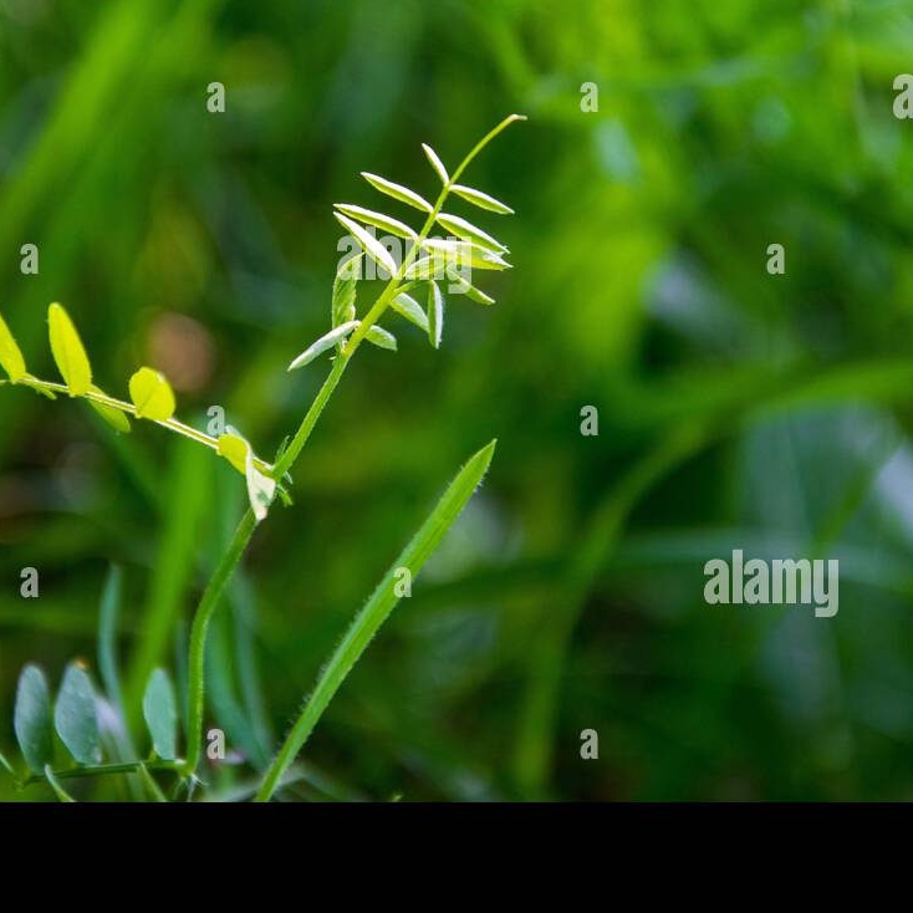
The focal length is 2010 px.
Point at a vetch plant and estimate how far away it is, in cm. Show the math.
Location: (254, 470)
Opposite edges: (50, 780), (511, 116)
Size in pixels = √((511 − 50)² + (780 − 116)²) = 808 px
Real size ≈ 8.8 cm
Distance = focal length × real size / size in pixels = 2010 × 8.8 / 808 = 21.9 cm
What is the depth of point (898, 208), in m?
0.327
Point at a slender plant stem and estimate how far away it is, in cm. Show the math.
Location: (289, 460)
Opposite edges: (182, 771), (511, 116)
Size in pixels = √((511 − 182)² + (771 − 116)²) = 733 px
Real size ≈ 7.8 cm
Distance = focal length × real size / size in pixels = 2010 × 7.8 / 733 = 21.4 cm
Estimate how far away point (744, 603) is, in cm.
37.1
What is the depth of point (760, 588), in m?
0.367
